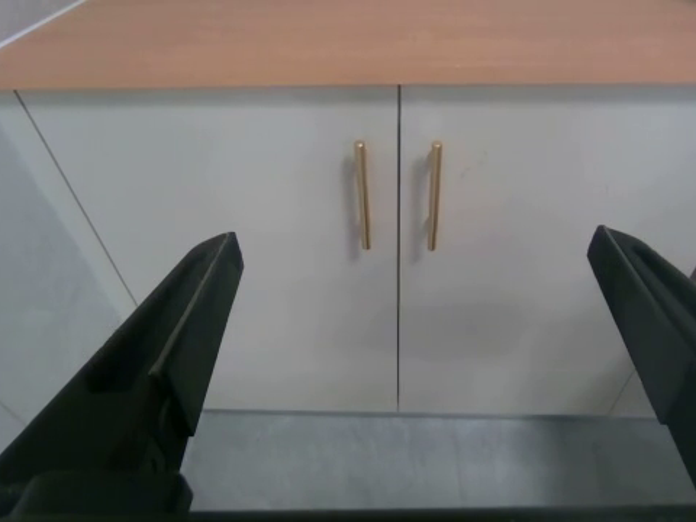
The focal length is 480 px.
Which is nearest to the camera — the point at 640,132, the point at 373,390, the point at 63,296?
the point at 640,132

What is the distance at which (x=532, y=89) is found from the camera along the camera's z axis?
46.4 cm

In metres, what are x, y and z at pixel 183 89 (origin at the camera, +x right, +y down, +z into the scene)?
(-0.168, -0.176, 0.498)

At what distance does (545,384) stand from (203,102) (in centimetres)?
74.8

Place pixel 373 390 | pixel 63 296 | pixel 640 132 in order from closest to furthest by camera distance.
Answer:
pixel 640 132 < pixel 63 296 < pixel 373 390

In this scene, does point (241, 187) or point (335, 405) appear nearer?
point (241, 187)

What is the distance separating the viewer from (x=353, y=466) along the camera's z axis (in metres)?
1.00

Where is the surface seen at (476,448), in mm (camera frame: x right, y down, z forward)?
(280, 409, 1005)

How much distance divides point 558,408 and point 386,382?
1.187 feet

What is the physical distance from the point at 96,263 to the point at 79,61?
28.6cm

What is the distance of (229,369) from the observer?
0.87m

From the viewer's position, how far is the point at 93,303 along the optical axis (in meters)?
0.71

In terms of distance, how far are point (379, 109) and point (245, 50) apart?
0.16 metres

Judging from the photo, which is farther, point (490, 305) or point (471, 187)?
point (490, 305)

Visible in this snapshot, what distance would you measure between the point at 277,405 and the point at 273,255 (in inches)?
16.66

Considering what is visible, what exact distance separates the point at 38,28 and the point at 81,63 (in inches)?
6.37

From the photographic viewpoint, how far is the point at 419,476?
3.201 ft

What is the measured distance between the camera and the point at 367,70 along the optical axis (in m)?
0.47

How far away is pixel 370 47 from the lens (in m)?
0.52

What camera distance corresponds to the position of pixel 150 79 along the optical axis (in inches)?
19.28

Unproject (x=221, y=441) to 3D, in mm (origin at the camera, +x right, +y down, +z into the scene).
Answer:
(-281, 403, 1069)

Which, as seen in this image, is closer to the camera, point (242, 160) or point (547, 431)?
point (242, 160)

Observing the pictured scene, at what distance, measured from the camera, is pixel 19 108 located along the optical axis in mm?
530
